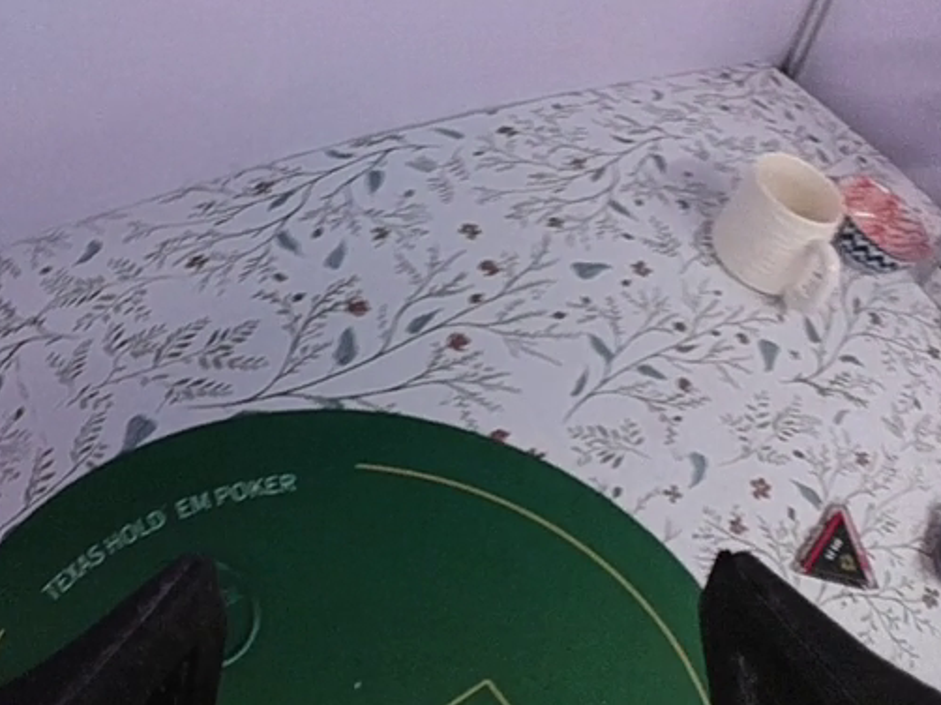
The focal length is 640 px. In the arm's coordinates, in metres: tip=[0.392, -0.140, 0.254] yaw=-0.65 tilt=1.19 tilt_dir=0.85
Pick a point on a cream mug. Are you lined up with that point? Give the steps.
Cream mug: pixel (776, 225)
Where the gripper would land if lowered vertically: (393, 696)
Error right in the image ≈ 0.276 m
Error up in the image ≈ 0.310 m
Image right, in the arm's axes = (cos(yaw), sin(yaw)) = (cos(-0.65), sin(-0.65)) = (0.796, -0.605)
Image up, in the arm's axes = (-sin(yaw), cos(yaw)) = (0.605, 0.796)
Move = error right * image right + error up * image up = 0.276 * (0.796, -0.605) + 0.310 * (0.605, 0.796) = (0.407, 0.080) m
Target = tip + move = (0.392, -0.140) + (0.407, 0.080) = (0.799, -0.060) m
Length of the move = sqrt(0.407^2 + 0.080^2) = 0.415 m
Lined up (within 0.02 m)? 0.415 >= 0.02, so no
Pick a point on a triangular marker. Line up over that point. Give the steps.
Triangular marker: pixel (835, 557)
Where the gripper would land if lowered vertically: (393, 696)
Error right in the image ≈ 0.285 m
Error up in the image ≈ 0.066 m
Image right, in the arm's axes = (cos(yaw), sin(yaw)) = (cos(-0.65), sin(-0.65)) = (0.796, -0.605)
Image up, in the arm's axes = (-sin(yaw), cos(yaw)) = (0.605, 0.796)
Move = error right * image right + error up * image up = 0.285 * (0.796, -0.605) + 0.066 * (0.605, 0.796) = (0.267, -0.120) m
Target = tip + move = (0.392, -0.140) + (0.267, -0.120) = (0.659, -0.260) m
Length of the move = sqrt(0.267^2 + (-0.120)^2) = 0.293 m
Lined up already (within 0.02 m)? 0.293 >= 0.02, so no
